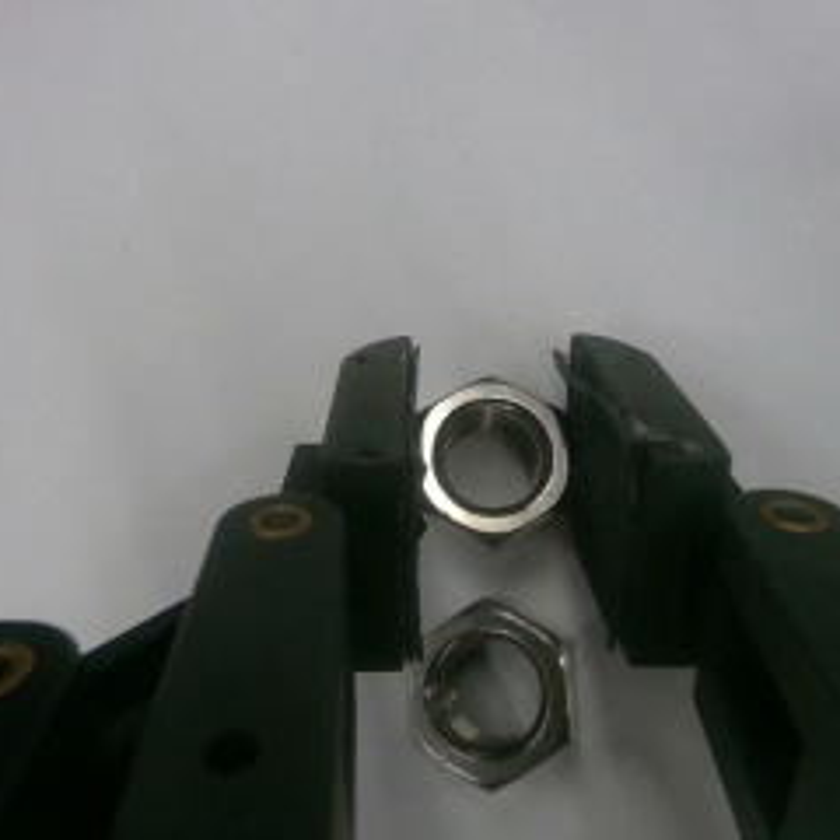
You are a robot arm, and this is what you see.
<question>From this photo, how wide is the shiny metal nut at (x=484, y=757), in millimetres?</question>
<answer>19 mm.</answer>
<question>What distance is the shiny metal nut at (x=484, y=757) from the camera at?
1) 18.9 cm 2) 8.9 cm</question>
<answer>2) 8.9 cm</answer>
